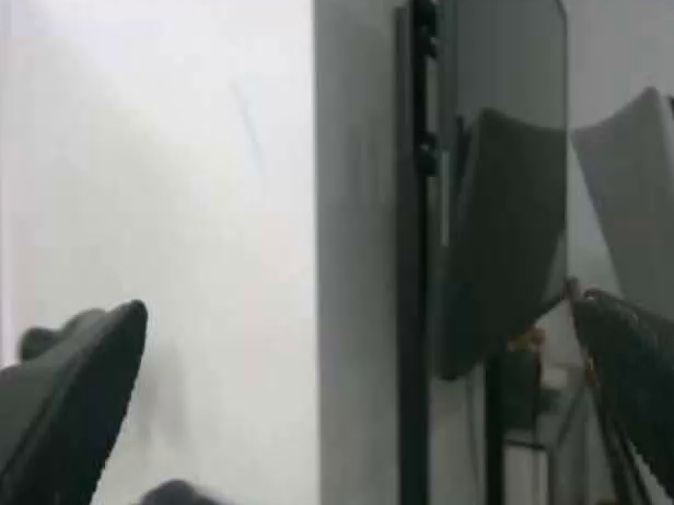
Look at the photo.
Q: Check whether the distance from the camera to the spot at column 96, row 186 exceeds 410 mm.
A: yep
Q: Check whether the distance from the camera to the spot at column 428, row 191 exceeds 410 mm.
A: yep
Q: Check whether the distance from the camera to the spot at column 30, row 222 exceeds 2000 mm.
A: nope
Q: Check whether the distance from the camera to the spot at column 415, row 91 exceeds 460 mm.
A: yep
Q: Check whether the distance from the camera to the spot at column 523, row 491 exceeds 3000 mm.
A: nope
